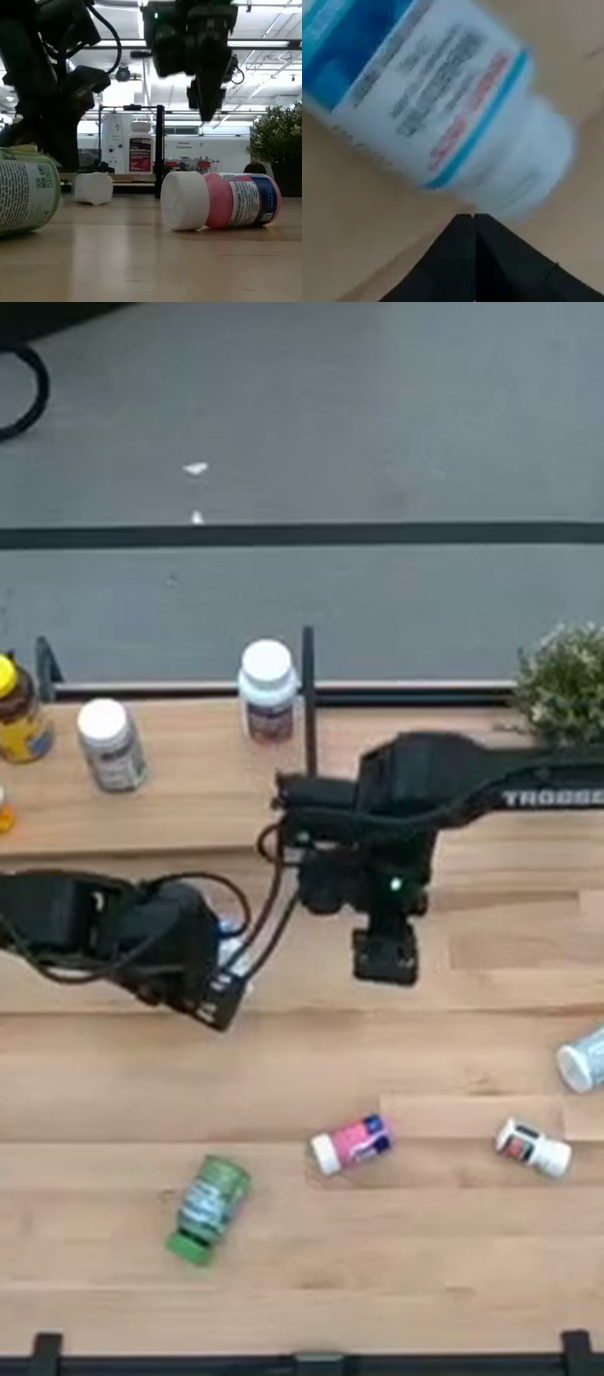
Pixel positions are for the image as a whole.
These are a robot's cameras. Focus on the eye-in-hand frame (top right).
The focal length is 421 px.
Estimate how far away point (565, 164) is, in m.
0.126
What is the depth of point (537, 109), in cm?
12.2
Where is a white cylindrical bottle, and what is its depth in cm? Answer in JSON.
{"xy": [415, 91], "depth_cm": 10.5}
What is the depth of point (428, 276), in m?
0.071
